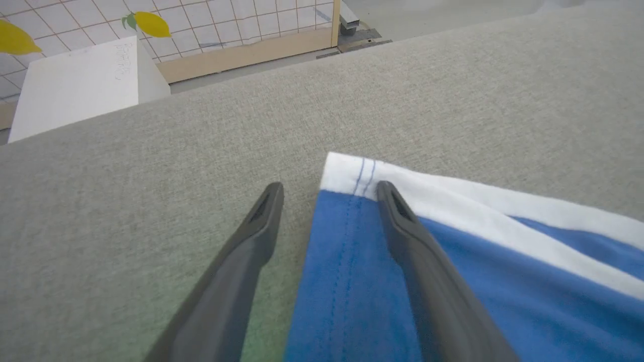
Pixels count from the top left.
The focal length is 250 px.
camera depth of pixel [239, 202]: 120 mm
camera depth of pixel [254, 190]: 124 mm
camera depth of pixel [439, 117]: 155 mm
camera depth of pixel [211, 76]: 646 mm
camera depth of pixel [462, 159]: 137 mm
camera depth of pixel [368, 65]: 183 mm
